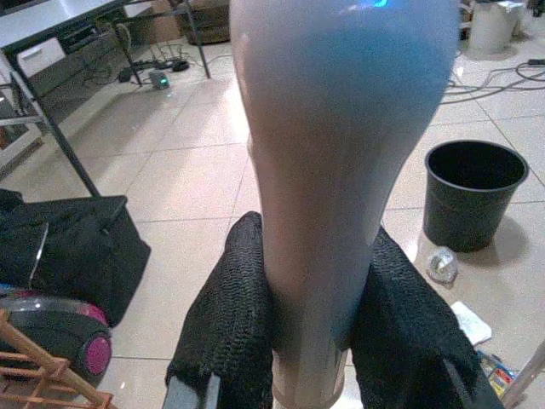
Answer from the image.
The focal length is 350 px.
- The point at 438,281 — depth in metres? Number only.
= 0.936
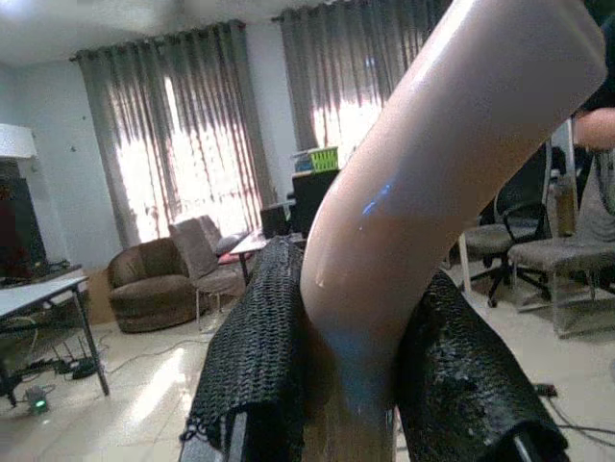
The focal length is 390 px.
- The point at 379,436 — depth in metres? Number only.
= 0.075
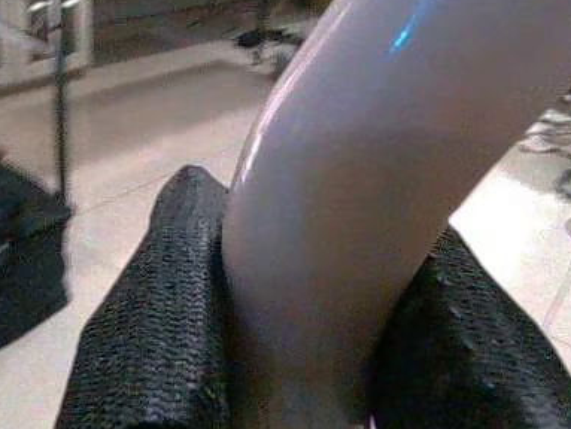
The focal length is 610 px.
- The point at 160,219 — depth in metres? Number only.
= 0.075
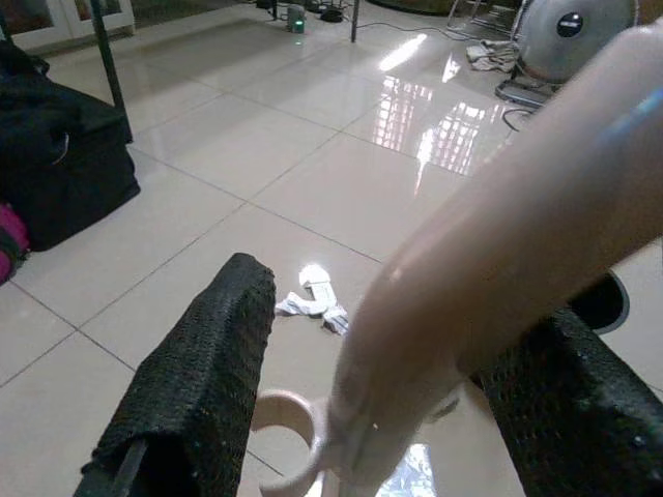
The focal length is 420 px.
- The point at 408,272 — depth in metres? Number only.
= 0.067
